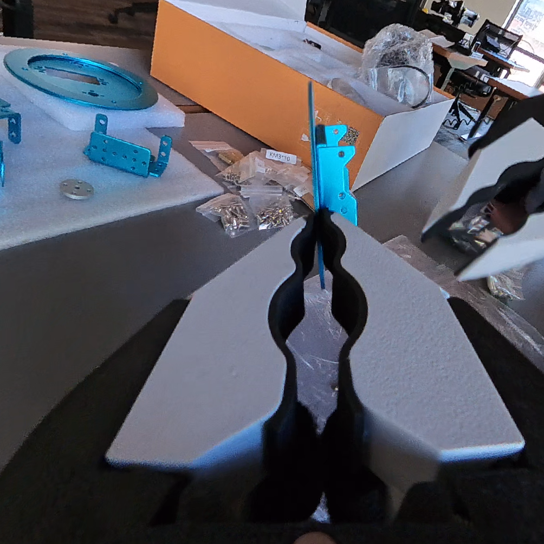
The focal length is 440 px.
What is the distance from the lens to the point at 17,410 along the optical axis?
19.4 cm

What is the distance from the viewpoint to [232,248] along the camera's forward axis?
0.32m

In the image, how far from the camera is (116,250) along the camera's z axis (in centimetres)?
28.3

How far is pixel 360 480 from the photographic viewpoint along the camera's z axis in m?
0.20

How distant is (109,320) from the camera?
0.24 meters

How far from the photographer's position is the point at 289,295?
0.326 ft

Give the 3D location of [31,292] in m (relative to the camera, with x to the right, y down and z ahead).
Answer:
(-0.121, 0.010, 0.242)

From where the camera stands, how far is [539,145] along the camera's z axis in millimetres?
236

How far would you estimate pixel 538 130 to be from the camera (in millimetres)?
240

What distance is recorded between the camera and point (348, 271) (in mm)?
103
